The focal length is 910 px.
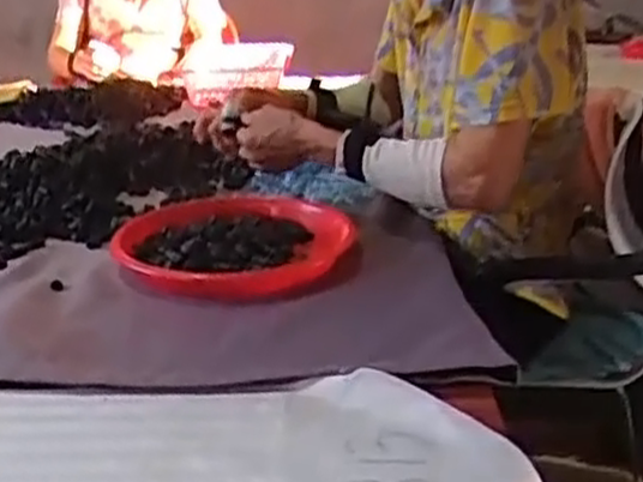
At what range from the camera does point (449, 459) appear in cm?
57.5

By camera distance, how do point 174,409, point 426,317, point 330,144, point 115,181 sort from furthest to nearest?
point 115,181 → point 330,144 → point 426,317 → point 174,409

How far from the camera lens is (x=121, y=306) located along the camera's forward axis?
2.631 feet

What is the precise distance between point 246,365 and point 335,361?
0.227 feet

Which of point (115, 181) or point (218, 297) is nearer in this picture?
point (218, 297)

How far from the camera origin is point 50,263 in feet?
2.913

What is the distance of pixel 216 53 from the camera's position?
1298 millimetres

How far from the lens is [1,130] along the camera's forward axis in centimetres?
127.5

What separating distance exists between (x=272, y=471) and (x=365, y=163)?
1.036ft

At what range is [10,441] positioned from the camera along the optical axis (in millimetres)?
635

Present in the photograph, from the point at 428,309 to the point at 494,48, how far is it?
21.9 centimetres

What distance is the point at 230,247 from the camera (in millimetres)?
811

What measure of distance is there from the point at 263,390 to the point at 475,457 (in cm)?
17.1

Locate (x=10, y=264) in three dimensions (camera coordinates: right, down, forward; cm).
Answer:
(-30.2, 2.3, 88.7)

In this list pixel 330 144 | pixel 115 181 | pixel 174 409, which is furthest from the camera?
pixel 115 181

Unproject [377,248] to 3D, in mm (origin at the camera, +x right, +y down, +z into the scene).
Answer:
(51, 7, 842)

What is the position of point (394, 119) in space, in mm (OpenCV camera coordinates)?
(75, -126, 945)

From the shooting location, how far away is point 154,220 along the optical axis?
89.6 centimetres

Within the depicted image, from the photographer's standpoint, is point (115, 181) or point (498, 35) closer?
point (498, 35)

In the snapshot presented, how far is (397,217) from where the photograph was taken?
859 mm

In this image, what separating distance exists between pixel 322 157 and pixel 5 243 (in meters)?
0.340

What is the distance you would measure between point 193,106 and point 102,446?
0.699 metres

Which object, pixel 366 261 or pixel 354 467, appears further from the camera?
pixel 366 261
